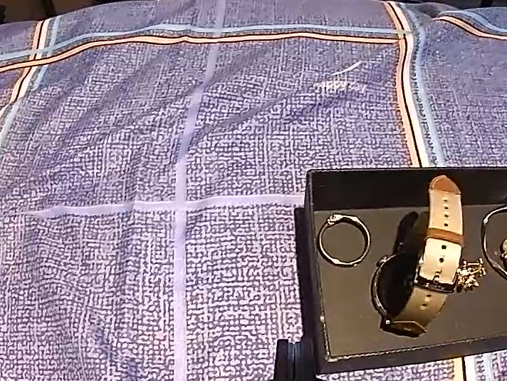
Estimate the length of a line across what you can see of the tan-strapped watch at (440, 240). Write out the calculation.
Real size ≈ 7.7 cm
Endpoints: (410, 335), (458, 187)
Size in the image = √((458 - 410)² + (335 - 187)²) = 156 px
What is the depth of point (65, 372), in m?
0.197
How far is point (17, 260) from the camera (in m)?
0.225
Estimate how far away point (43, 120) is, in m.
0.270
